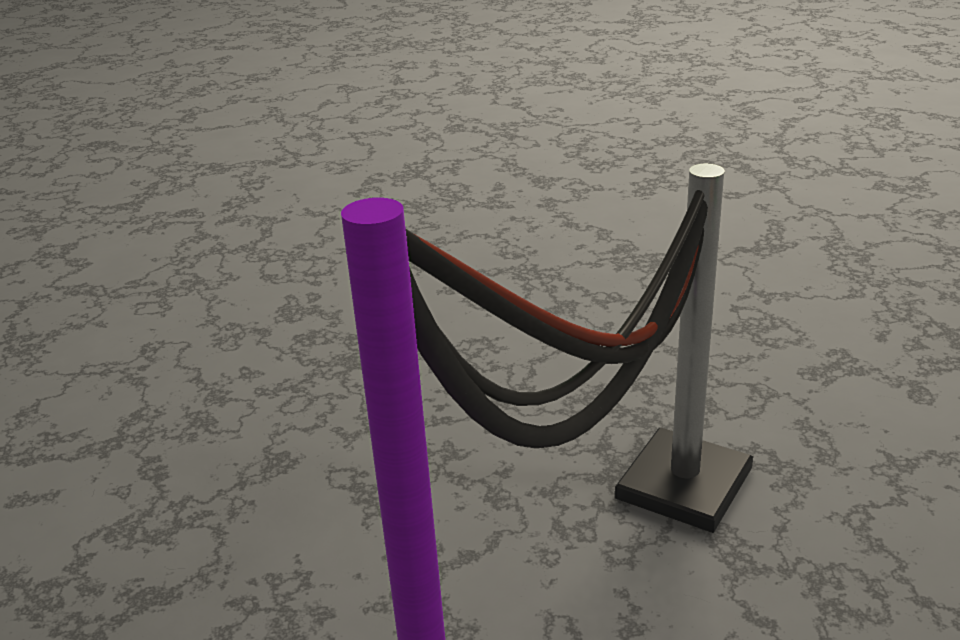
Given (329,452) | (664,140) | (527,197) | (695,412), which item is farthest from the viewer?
(664,140)

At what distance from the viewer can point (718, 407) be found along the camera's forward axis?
809 mm

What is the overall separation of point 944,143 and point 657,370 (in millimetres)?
645

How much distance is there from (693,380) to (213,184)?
0.790m

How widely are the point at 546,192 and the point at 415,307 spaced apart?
858 millimetres

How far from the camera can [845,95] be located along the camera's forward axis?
4.684 ft

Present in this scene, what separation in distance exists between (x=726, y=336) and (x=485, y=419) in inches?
20.76

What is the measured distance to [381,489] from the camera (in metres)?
0.376

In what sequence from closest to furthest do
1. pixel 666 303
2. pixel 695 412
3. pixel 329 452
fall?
pixel 666 303
pixel 695 412
pixel 329 452

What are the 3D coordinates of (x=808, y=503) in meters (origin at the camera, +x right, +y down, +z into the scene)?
(0.232, 0.130, 0.708)

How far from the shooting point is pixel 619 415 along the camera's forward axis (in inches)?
31.76

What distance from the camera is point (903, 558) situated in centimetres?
65.8

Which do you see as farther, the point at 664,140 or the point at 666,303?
the point at 664,140

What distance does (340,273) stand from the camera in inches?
40.94

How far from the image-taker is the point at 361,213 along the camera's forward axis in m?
0.323

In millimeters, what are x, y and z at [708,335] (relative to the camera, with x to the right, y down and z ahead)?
(150, 10, 656)

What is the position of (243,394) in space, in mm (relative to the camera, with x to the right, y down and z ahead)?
(-203, 64, 859)

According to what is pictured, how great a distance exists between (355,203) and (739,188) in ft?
3.012

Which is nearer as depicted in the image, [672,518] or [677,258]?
[677,258]

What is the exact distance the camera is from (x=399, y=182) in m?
1.238

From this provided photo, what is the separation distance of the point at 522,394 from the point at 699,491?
29.7 cm

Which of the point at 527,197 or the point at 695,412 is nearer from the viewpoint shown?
the point at 695,412

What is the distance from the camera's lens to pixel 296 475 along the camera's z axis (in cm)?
76.2
